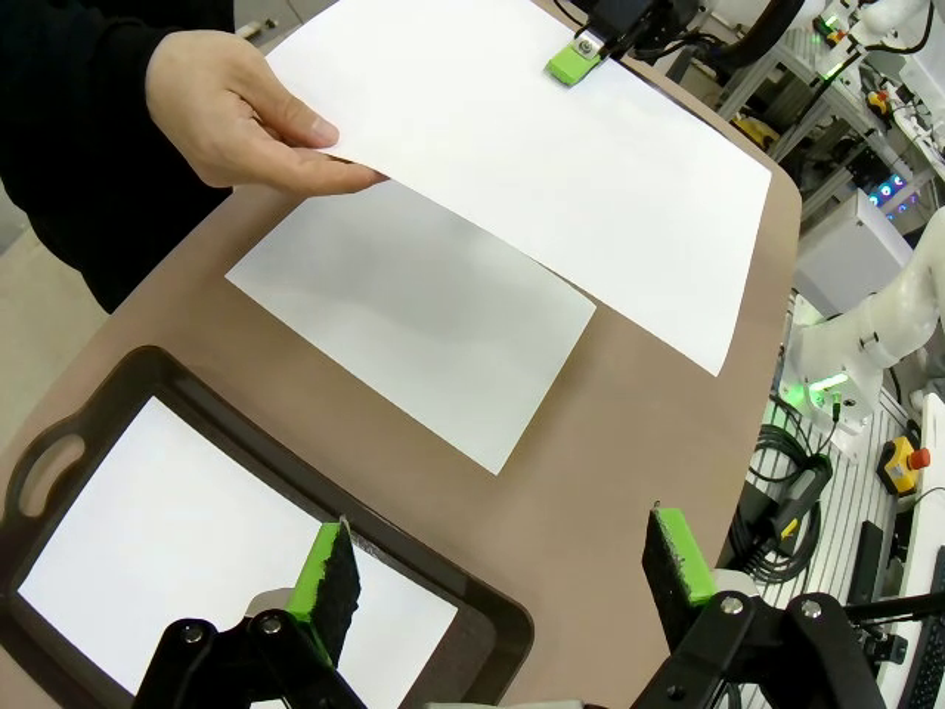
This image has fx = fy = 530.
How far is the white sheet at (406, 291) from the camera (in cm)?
50.6
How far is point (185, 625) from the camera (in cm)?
8.9
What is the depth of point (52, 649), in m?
0.279
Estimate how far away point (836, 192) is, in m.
2.148
